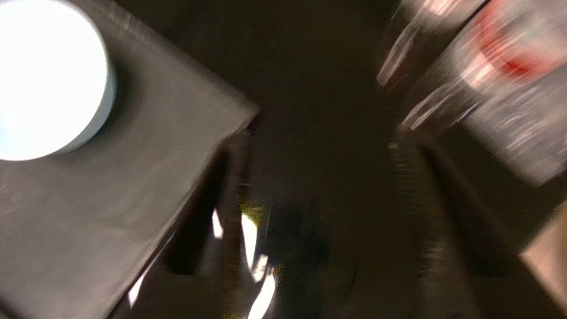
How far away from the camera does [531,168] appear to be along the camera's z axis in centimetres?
34.2

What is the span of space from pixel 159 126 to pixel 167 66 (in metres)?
0.05

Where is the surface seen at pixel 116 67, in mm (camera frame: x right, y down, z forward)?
(-136, -76, 352)

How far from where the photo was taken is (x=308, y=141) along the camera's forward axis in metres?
0.35

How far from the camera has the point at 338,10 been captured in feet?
1.20

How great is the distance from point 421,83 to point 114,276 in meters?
0.29

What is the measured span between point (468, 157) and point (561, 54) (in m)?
0.11

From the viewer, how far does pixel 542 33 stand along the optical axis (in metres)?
0.25

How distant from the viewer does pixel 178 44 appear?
35.9 centimetres

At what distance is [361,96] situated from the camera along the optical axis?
355 millimetres

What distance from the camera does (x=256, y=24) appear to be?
365 millimetres

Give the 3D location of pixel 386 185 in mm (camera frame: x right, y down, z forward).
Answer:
(84, 21, 345)

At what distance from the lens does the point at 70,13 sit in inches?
12.60

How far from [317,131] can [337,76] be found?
0.05 metres

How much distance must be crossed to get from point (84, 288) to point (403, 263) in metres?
0.25

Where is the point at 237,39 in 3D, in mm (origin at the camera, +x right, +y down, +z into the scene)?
(-38, -102, 363)

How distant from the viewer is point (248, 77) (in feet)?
1.18

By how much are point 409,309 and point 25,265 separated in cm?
29.6
